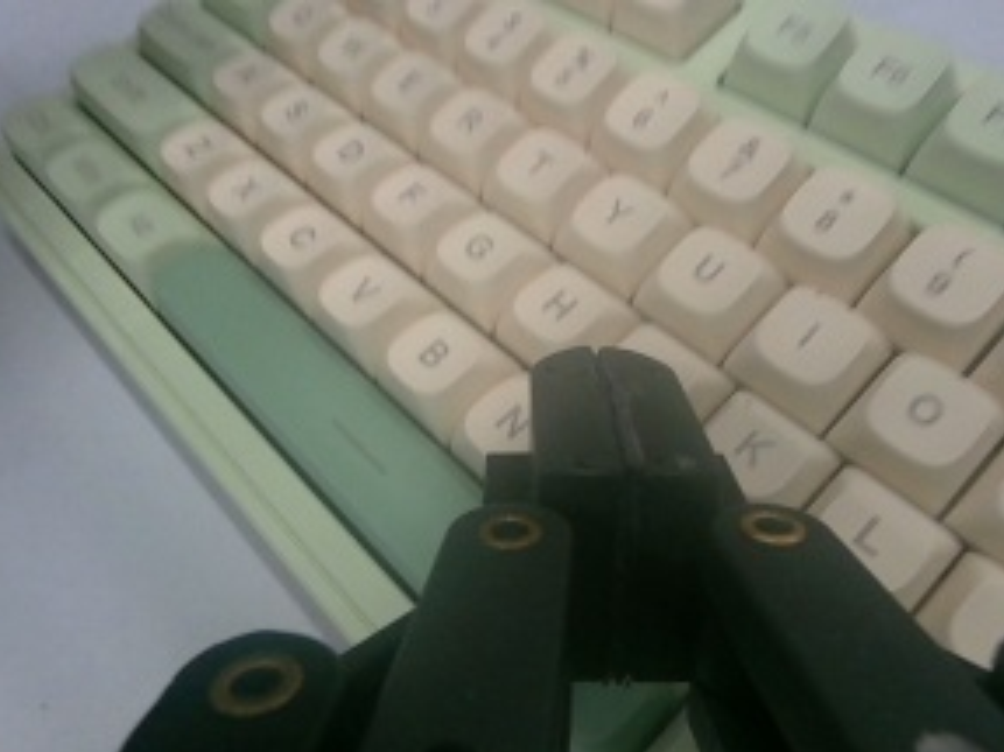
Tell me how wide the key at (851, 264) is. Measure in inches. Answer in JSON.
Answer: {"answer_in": 0.6}
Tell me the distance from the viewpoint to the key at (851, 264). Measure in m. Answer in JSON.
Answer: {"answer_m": 0.111}
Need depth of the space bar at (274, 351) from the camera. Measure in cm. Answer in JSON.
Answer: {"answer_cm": 12.7}
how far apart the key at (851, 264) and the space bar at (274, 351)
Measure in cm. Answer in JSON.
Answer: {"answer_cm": 9.2}
